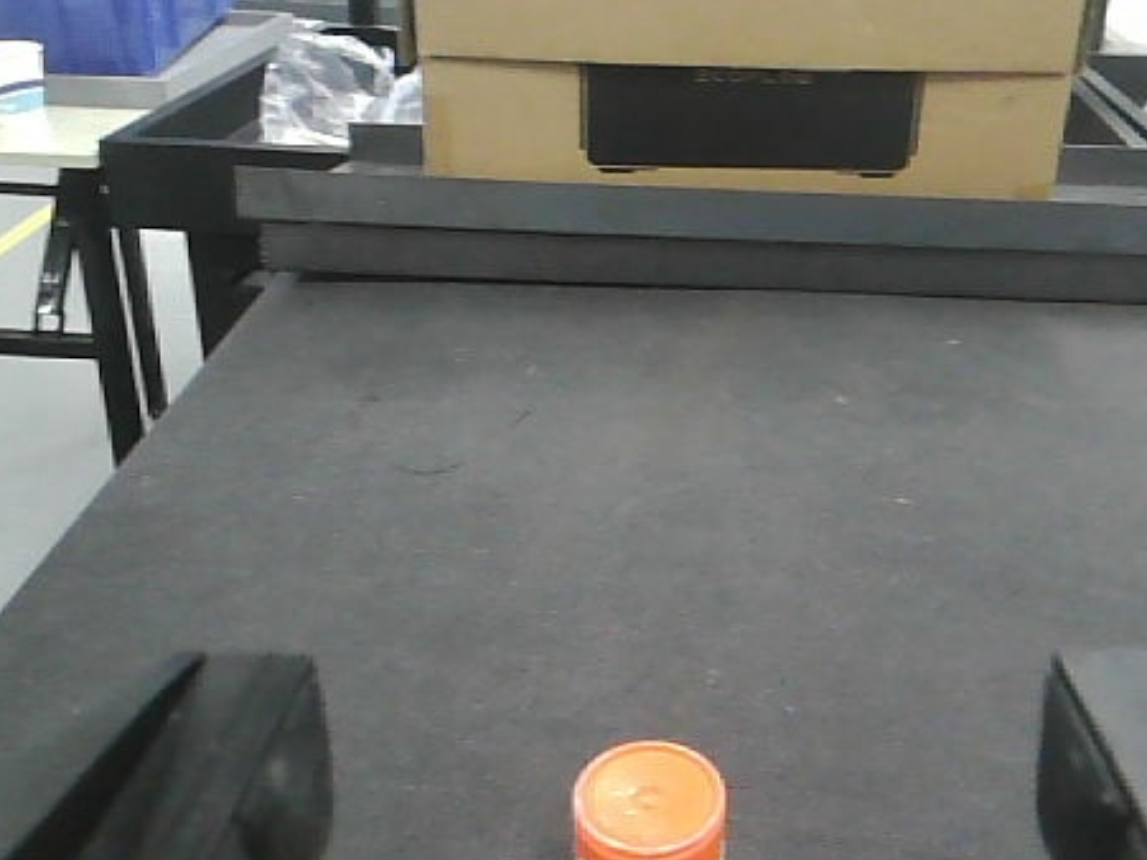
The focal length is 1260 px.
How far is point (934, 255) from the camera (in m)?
0.90
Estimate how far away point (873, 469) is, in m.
0.70
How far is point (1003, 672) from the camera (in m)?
0.55
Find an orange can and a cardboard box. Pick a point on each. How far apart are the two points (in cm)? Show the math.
Orange can: pixel (652, 800), depth: about 37.2 cm
Cardboard box: pixel (782, 16), depth: about 84.9 cm
Offset across the image: about 37.4 cm
Depth offset = 84.9 - 37.2 = 47.7 cm
Total distance = sqrt(offset across the image^2 + depth offset^2) = sqrt(37.4^2 + 47.7^2) = 60.6 cm
